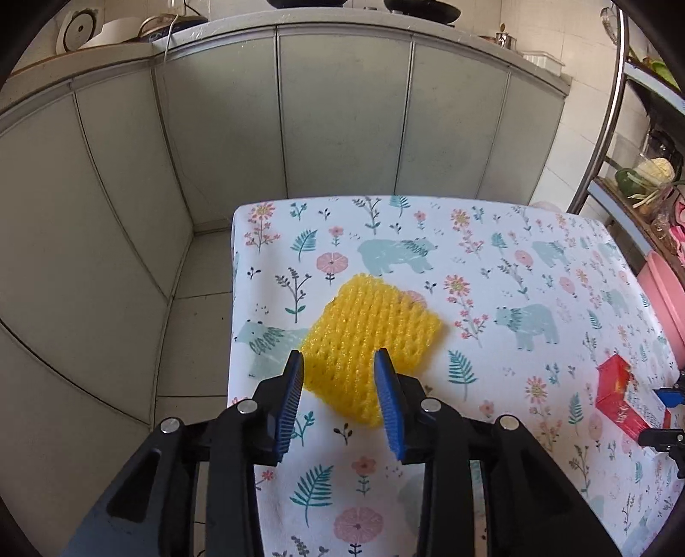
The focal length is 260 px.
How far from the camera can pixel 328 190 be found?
2.909 feet

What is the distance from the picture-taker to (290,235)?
0.662ft

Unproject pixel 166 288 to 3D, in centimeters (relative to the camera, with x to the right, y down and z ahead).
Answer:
(-51.6, -0.7, 66.0)

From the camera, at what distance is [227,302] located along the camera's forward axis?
739 millimetres

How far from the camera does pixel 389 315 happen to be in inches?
5.84

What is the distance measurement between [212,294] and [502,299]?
777 mm

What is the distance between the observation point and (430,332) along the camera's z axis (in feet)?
0.476

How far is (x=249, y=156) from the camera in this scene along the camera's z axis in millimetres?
725

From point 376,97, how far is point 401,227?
686 millimetres

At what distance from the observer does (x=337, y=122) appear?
69.3 centimetres

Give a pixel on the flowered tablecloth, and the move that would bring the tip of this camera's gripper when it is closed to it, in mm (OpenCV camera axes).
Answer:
(492,266), offset (127, -56, 63)

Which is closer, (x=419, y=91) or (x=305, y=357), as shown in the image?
(x=305, y=357)

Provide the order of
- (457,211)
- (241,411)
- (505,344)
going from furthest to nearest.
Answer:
(457,211)
(505,344)
(241,411)

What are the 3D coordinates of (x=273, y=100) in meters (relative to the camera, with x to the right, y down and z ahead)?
(-0.193, -0.552, 0.600)

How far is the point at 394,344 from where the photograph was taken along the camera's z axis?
0.456ft

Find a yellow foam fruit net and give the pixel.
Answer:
(371, 343)

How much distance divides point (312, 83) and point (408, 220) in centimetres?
66.3

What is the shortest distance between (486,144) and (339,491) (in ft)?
3.641

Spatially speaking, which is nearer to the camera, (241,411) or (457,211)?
(241,411)
